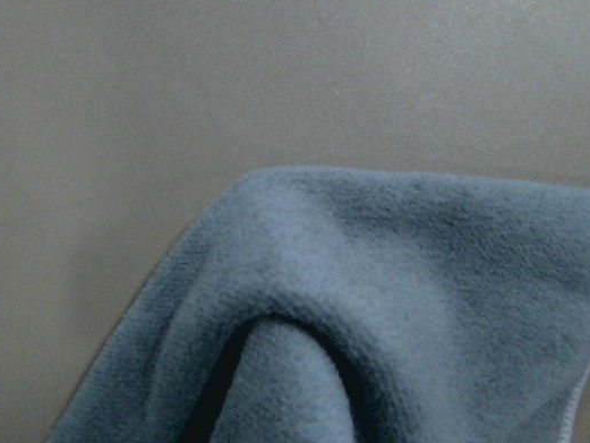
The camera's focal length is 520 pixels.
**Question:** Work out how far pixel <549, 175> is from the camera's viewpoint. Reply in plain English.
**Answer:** It's about 0.192 meters away.

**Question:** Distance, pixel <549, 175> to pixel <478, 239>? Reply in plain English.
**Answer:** Somewhere around 0.041 meters.

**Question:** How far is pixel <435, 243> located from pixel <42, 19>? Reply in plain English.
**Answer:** roughly 0.153 meters

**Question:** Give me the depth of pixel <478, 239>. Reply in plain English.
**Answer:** It's about 0.176 meters away.

